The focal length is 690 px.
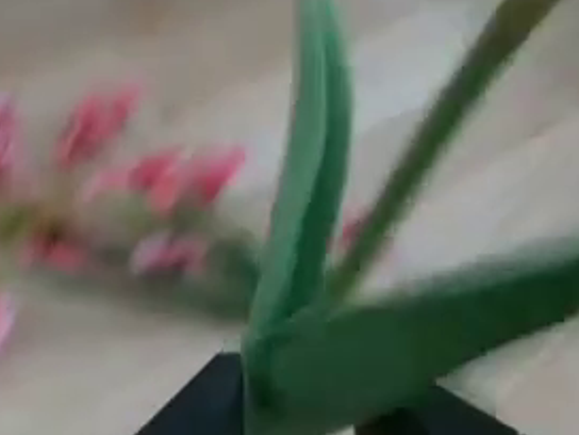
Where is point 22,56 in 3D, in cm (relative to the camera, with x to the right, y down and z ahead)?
(-12.1, -7.3, 30.6)

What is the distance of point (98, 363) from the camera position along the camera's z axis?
0.26 metres

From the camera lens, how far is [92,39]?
1.055 feet

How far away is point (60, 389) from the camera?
0.26 meters

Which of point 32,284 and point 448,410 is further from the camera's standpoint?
point 32,284

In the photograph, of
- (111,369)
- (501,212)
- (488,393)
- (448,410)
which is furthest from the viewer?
(501,212)

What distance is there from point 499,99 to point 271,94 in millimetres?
134

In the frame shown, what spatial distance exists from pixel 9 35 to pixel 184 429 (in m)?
0.28

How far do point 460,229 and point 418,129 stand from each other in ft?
0.19

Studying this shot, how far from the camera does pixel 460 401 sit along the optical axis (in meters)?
0.09

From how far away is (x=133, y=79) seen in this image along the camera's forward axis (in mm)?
320

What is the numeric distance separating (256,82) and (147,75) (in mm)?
54

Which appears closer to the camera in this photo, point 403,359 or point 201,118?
point 403,359

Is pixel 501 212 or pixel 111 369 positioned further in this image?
pixel 501 212

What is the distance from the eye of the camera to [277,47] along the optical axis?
1.168 feet

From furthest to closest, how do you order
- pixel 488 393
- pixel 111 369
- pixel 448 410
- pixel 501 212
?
pixel 501 212 > pixel 488 393 > pixel 111 369 > pixel 448 410

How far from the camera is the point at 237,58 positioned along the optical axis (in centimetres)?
34.5

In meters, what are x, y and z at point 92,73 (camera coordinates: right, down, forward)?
(-0.091, -0.066, 0.314)

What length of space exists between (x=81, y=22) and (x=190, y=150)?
8.1 centimetres

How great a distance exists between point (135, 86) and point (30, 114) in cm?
5.0

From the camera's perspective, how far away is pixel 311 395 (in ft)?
0.32

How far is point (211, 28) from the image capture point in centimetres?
34.7

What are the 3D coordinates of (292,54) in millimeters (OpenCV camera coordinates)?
(1, -82, 357)
